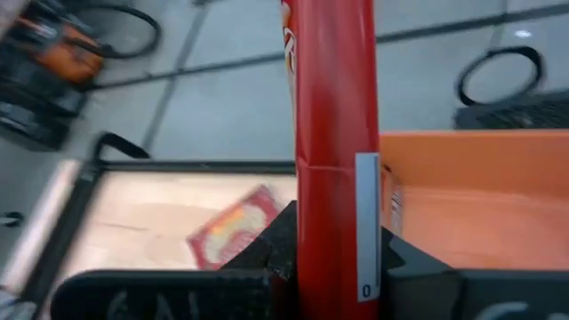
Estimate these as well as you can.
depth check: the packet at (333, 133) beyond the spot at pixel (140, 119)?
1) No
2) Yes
1
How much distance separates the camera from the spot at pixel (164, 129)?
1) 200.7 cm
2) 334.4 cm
1
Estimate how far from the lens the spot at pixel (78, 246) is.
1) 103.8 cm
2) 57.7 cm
2
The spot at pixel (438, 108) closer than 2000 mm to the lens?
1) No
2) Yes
2
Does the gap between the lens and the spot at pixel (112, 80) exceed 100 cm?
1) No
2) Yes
2
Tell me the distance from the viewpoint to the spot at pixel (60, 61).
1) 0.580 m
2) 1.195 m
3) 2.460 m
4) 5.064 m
3
